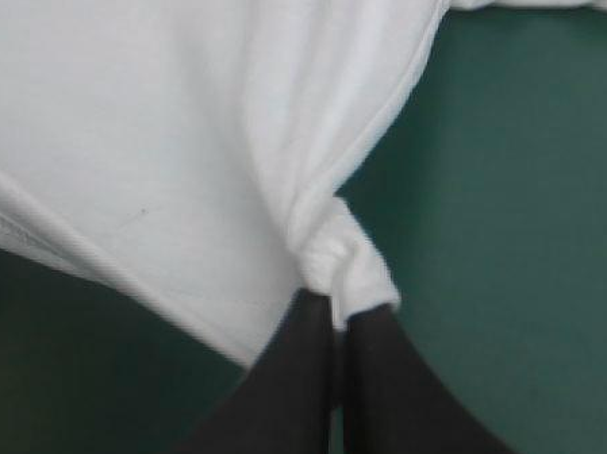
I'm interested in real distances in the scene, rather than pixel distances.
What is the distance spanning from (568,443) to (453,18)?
0.203 metres

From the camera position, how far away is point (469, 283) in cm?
28.7

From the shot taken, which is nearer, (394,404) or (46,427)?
(394,404)

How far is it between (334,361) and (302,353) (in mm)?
10

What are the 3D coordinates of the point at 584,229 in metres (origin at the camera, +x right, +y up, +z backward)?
(0.121, -0.001, -0.286)

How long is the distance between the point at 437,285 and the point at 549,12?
5.99 inches

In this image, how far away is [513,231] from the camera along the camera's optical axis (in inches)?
11.46

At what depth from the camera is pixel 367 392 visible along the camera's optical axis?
0.087 m

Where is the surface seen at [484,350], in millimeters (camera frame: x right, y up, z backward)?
(74, -50, -278)

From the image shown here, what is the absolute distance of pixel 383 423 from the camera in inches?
3.13

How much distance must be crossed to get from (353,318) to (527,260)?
0.200 m

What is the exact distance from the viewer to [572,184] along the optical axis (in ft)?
0.963

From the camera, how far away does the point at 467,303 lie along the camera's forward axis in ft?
0.933

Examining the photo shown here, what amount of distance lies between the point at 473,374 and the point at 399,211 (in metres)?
0.076

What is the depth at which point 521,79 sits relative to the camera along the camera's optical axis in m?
0.314

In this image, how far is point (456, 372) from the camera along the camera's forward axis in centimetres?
27.7

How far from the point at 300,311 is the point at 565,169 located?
225 mm

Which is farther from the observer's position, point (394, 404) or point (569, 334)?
point (569, 334)

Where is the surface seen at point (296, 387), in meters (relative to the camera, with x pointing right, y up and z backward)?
(-0.001, -0.020, -0.087)

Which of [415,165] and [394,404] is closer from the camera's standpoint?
[394,404]

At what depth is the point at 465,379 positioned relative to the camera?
27.5 cm
